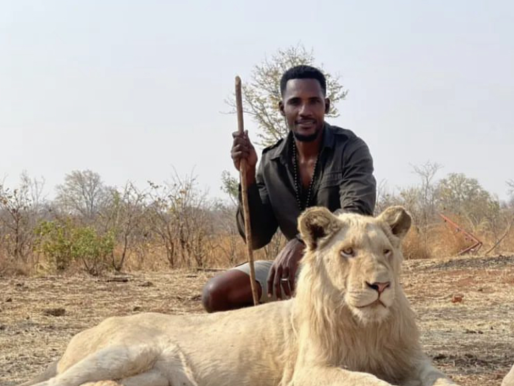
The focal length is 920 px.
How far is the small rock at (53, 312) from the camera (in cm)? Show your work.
Edge pixels: (43, 312), (66, 312)
True size: about 26.2 cm
Apparent size = 66 - 43 = 23 px
Distance = focal length * true size / apparent size = 920 * 26.2 / 23 = 1048.0 cm
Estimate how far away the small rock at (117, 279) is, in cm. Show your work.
Edge pixels: (106, 279), (129, 279)
True size: about 37.0 cm
Apparent size = 129 - 106 = 23 px
Distance = focal length * true size / apparent size = 920 * 37.0 / 23 = 1480.0 cm
